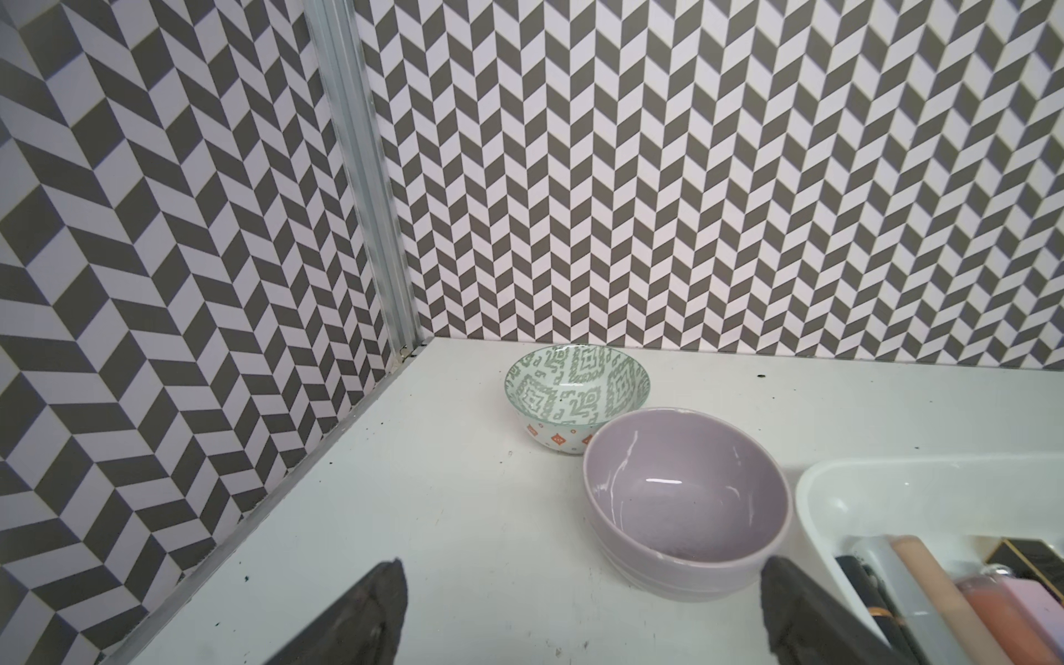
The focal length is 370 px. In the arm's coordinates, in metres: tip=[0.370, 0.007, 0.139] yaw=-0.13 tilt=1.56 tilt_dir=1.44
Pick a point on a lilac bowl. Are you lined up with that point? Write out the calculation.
Lilac bowl: at (684, 500)
Going straight down, the gripper lands: below the picture
Error right in the picture ≈ 0.086 m
Error up in the picture ≈ 0.134 m
Picture right, in the arm's axes = (cos(yaw), sin(yaw)) = (cos(-0.13), sin(-0.13)) = (0.992, -0.130)
Picture up, in the arm's axes = (-sin(yaw), cos(yaw)) = (0.130, 0.992)
Move = error right × picture right + error up × picture up = 0.086 × (0.992, -0.130) + 0.134 × (0.130, 0.992) = (0.103, 0.122) m
New position = tip + move = (0.370, 0.007) + (0.103, 0.122) = (0.473, 0.129) m
Distance to move = √(0.103² + 0.122²) = 0.160 m
Lined up (within 0.02 m)? 0.160 ≥ 0.02, so no
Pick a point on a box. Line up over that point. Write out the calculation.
Box: at (920, 469)
Going straight down, the gripper lands: below the picture
Error right in the picture ≈ 0.212 m
Error up in the picture ≈ 0.106 m
Picture right, in the arm's axes = (cos(yaw), sin(yaw)) = (cos(-0.13), sin(-0.13)) = (0.992, -0.130)
Picture up, in the arm's axes = (-sin(yaw), cos(yaw)) = (0.130, 0.992)
Move = error right × picture right + error up × picture up = 0.212 × (0.992, -0.130) + 0.106 × (0.130, 0.992) = (0.224, 0.078) m
New position = tip + move = (0.370, 0.007) + (0.224, 0.078) = (0.594, 0.085) m
Distance to move = √(0.224² + 0.078²) = 0.237 m
Lined up already (within 0.02 m)? 0.237 ≥ 0.02, so no
